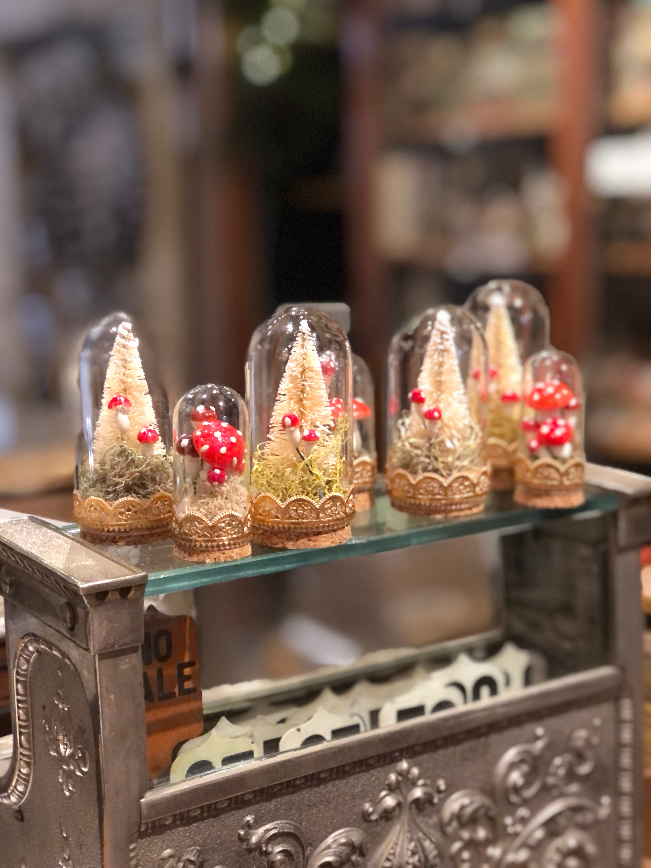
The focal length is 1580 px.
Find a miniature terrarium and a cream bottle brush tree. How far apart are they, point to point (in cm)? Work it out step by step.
Miniature terrarium: pixel (300, 430), depth ≈ 64.9 cm
Cream bottle brush tree: pixel (313, 417), depth ≈ 65.1 cm
Difference across the image ≈ 0.8 cm
Depth difference = 65.1 - 64.9 = 0.2 cm
Distance = √(difference across the image² + depth difference²) = √(0.8² + 0.2²) = 0.8 cm
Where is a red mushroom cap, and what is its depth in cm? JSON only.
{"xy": [220, 445], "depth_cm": 62.6}
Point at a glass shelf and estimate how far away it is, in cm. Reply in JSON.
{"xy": [361, 543], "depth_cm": 66.1}
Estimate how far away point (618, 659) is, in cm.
74.0
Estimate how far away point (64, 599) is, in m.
0.61
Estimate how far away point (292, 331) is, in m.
0.66
